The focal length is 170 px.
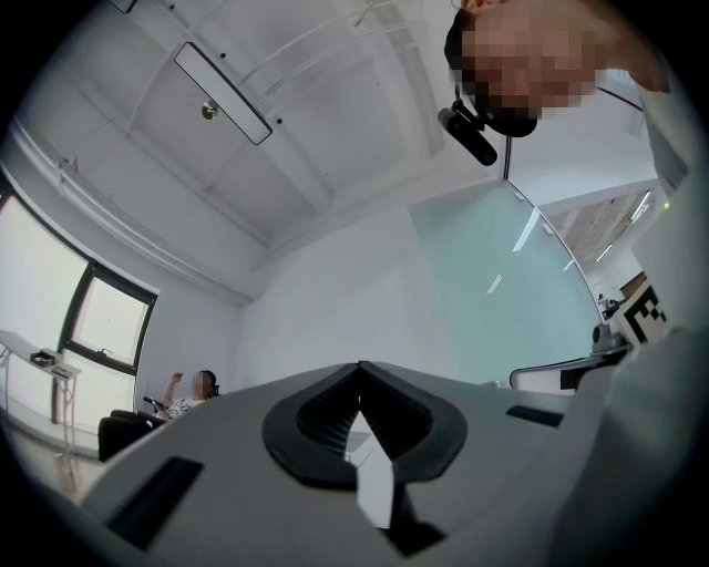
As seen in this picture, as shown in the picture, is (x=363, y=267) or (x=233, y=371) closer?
(x=363, y=267)

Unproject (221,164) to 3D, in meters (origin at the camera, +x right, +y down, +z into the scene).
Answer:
(-1.710, -1.509, 1.515)

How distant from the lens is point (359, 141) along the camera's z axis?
1643mm

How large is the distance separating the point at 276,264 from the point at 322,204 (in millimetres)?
1027

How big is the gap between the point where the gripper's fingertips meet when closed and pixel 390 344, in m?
0.948

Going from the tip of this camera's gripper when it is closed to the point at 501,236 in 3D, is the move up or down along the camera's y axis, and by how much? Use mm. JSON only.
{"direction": "up", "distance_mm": 357}

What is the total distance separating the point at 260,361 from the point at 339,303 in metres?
1.031

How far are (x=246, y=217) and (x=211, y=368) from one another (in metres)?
2.174

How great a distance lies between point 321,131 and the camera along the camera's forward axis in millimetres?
1503

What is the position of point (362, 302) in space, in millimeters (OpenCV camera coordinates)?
(52, 145, 1195)

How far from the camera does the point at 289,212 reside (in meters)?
2.339

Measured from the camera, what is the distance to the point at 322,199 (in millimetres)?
2105

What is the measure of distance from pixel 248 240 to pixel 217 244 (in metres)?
0.523

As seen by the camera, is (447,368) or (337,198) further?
(337,198)

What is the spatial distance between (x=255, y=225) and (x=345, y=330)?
93.78 inches

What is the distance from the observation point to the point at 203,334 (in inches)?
57.58

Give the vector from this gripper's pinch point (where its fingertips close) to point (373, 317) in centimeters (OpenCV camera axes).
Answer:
(11.5, 17.9, 99.6)

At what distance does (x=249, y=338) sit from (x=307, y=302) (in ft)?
3.029

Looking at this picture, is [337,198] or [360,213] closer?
[360,213]

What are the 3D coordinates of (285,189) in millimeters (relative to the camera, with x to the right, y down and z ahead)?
(-964, -1278, 2027)

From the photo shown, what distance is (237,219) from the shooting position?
7.009 ft

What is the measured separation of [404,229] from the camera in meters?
1.288

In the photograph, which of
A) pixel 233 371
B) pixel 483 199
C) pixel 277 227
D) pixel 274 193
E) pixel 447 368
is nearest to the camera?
pixel 447 368

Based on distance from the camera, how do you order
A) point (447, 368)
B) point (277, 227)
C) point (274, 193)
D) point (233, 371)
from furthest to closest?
point (277, 227)
point (274, 193)
point (233, 371)
point (447, 368)

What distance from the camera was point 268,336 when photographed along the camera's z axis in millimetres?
1530

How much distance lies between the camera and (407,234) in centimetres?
125.8

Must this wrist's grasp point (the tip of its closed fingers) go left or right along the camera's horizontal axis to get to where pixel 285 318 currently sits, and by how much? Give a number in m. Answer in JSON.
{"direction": "left", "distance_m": 0.682}
